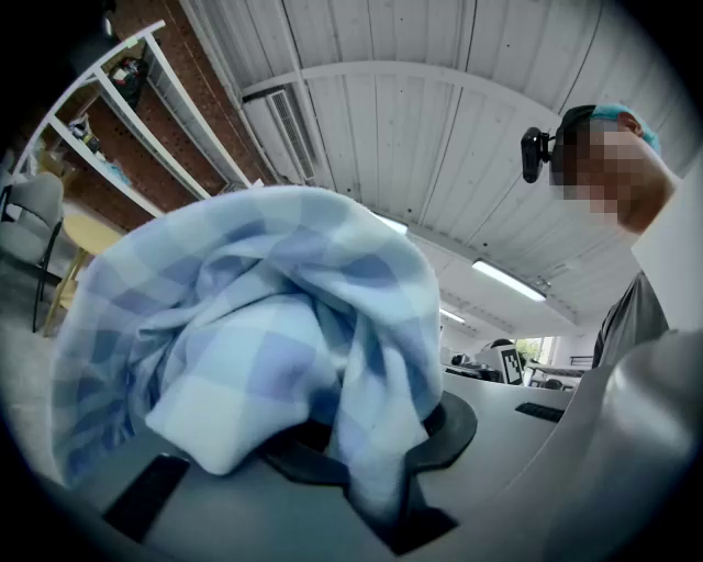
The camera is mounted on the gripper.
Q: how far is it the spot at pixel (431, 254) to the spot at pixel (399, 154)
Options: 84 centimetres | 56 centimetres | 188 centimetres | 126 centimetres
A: 188 centimetres
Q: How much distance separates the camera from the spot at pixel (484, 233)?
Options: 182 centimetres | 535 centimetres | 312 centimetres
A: 182 centimetres
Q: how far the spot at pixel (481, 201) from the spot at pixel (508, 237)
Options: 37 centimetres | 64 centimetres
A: 64 centimetres
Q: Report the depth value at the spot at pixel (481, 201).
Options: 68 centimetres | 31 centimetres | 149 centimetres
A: 149 centimetres
